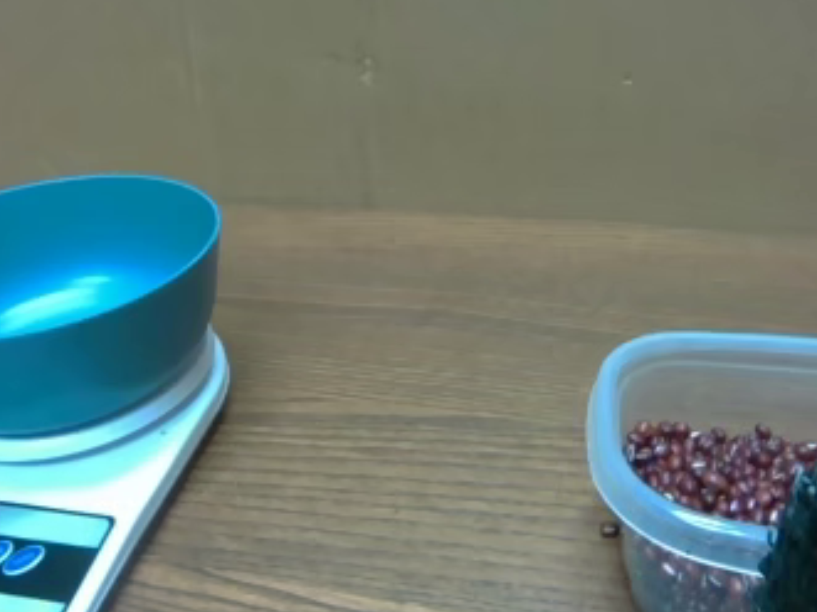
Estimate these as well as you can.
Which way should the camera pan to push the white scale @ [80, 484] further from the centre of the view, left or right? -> right
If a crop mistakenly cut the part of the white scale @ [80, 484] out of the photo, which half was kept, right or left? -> right
